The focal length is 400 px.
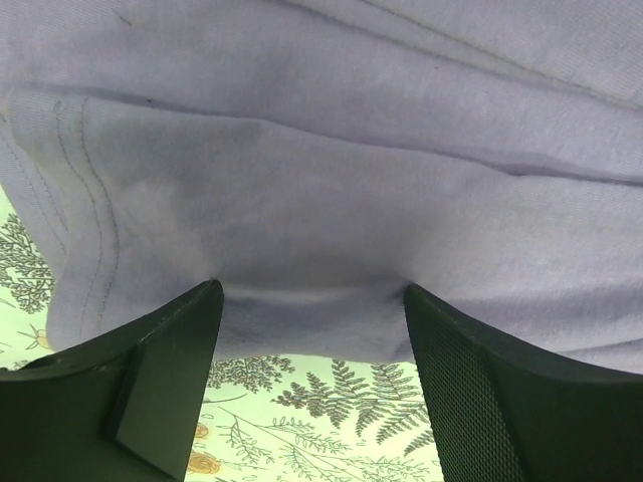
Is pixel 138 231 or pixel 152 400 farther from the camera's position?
pixel 138 231

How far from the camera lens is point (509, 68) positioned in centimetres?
10.6

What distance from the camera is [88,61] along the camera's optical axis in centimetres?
11.7

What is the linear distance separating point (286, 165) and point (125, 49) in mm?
58

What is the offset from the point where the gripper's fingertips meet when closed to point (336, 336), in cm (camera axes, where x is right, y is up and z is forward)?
(1.1, -2.0, 1.3)

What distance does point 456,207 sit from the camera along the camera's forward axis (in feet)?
0.416

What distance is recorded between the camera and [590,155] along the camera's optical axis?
11.5 centimetres

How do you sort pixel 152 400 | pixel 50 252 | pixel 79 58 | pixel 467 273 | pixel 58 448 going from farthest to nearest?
pixel 50 252
pixel 467 273
pixel 79 58
pixel 152 400
pixel 58 448

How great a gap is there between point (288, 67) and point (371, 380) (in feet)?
0.458

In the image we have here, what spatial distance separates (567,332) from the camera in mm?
145

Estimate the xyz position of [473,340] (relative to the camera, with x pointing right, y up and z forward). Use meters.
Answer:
(0.036, -0.022, 0.089)

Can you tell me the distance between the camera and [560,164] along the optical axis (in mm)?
118

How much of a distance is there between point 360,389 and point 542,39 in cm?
15.6

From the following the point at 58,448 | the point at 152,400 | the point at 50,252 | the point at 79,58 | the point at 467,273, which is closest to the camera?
the point at 58,448

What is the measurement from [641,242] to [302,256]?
0.111 meters

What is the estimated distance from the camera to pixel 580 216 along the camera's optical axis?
0.123 meters

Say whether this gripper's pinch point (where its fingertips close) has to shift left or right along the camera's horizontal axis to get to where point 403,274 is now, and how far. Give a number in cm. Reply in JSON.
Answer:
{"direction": "right", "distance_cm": 3.4}

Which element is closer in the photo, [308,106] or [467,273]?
[308,106]

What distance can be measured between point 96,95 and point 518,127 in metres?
0.128

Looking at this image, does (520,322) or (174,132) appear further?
(520,322)

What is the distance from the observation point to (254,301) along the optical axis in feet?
0.524

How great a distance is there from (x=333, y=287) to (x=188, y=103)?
8.2cm

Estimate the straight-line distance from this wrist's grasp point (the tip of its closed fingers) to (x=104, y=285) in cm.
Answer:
8.4

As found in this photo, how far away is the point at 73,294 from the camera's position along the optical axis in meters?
0.163

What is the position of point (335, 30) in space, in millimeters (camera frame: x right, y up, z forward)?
(6, 58, 106)

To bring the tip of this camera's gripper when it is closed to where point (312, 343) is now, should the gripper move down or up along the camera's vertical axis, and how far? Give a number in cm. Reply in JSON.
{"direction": "down", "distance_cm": 2.4}

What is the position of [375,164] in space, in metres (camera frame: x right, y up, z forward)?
(0.019, 0.025, 0.123)
